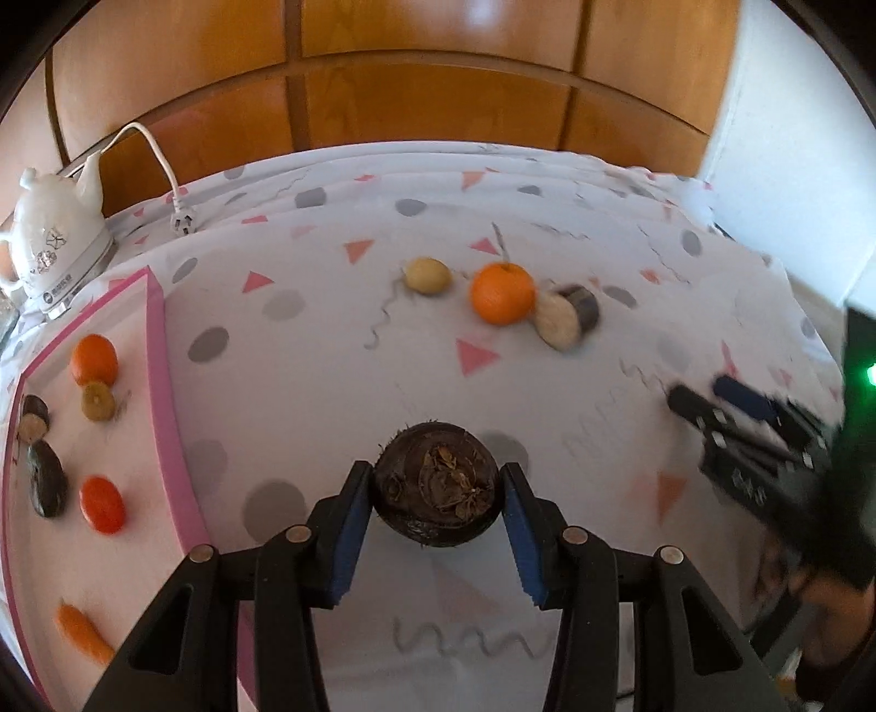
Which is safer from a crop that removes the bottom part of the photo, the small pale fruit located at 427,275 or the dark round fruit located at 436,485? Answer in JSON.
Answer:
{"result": "the small pale fruit"}
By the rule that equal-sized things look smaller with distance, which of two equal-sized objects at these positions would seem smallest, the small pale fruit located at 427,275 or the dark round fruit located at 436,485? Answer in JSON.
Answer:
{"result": "the small pale fruit"}
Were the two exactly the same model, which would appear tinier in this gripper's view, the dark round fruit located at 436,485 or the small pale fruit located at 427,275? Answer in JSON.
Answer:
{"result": "the small pale fruit"}
